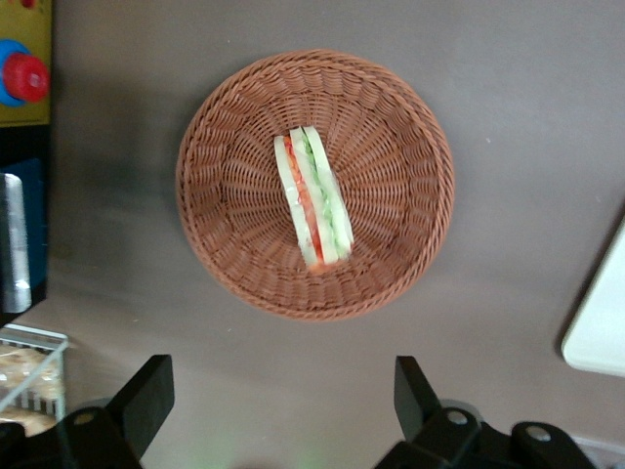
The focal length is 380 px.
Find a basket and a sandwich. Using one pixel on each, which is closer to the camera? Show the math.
Basket: pixel (389, 156), depth ≈ 41.7 cm
Sandwich: pixel (319, 215), depth ≈ 35.4 cm
Compare the depths: 35.4 < 41.7
Answer: sandwich
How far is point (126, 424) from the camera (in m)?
0.113
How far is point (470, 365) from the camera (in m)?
0.538
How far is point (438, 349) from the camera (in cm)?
53.0
